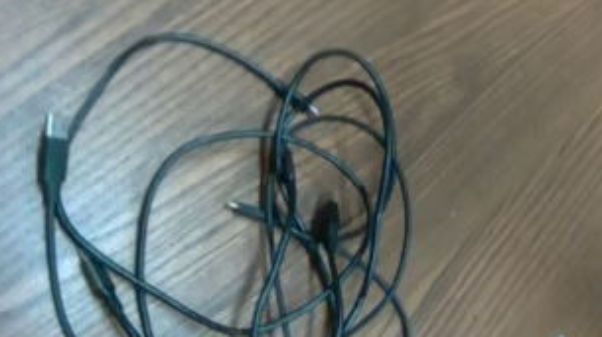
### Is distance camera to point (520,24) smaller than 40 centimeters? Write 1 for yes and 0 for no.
0

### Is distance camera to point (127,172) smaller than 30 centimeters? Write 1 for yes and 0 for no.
0

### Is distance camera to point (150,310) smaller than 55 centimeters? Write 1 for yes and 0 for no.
1

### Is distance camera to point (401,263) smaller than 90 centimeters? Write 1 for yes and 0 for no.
1

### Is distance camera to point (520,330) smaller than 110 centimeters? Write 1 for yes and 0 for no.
1

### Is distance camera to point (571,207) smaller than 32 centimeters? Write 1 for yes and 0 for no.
0

